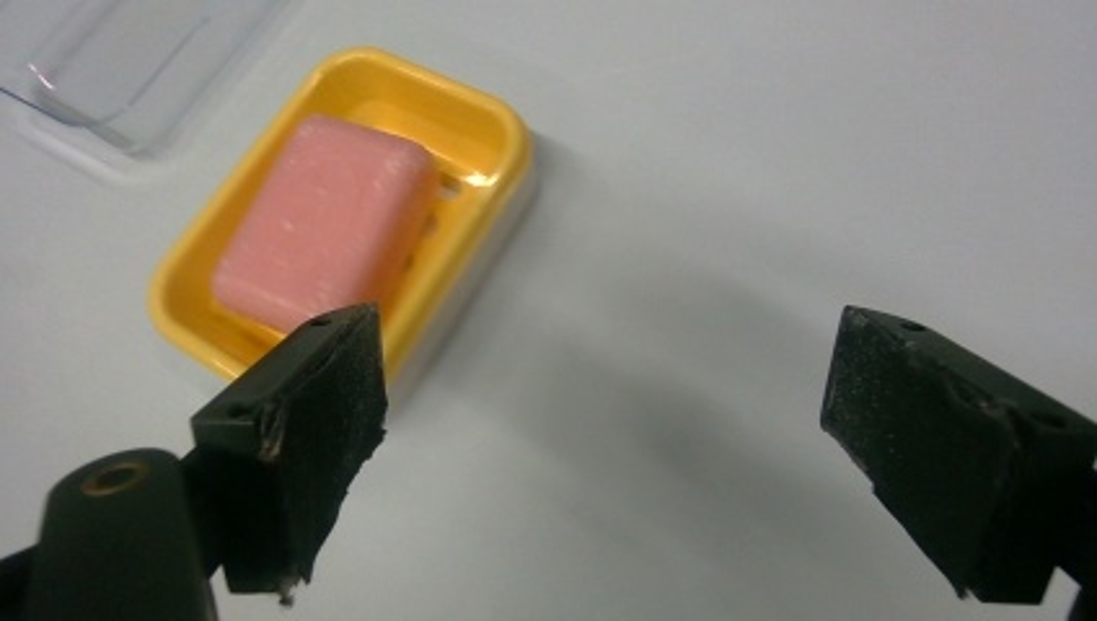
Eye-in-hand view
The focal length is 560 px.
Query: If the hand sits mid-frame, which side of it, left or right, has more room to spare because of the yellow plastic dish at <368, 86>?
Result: Right
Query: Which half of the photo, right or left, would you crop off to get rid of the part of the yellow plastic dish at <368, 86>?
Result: Left
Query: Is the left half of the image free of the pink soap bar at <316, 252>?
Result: No
